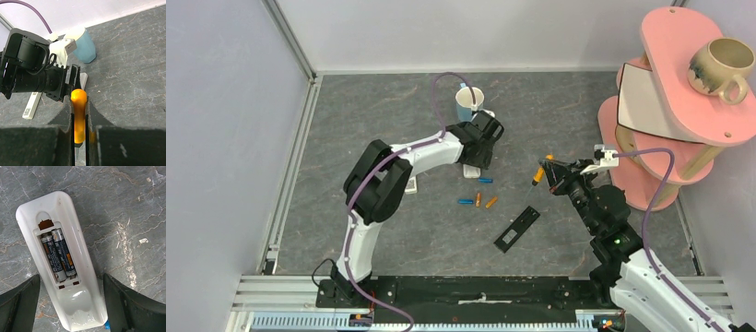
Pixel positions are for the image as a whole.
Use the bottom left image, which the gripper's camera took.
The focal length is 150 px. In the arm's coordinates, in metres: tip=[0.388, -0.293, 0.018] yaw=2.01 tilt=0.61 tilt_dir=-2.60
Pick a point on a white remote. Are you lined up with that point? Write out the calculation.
White remote: pixel (80, 311)
Spot straight below the gripper: (70, 278)
Offset right in the picture ~ 0.011 m
Offset up in the picture ~ -0.027 m
Picture right, in the arm's axes = (cos(yaw), sin(yaw)) = (cos(2.01), sin(2.01)) = (-0.425, 0.905)
Picture up, in the arm's axes = (-sin(yaw), cos(yaw)) = (-0.905, -0.425)
Move = offset right * picture right + offset up * picture up = 0.011 * (-0.425, 0.905) + (-0.027) * (-0.905, -0.425) = (0.020, 0.021) m
Target = tip + move = (0.388, -0.293) + (0.020, 0.021) = (0.408, -0.272) m
Distance to move = sqrt(0.020**2 + 0.021**2) = 0.029 m
Lined up (within 0.02 m)? 0.029 >= 0.02, so no
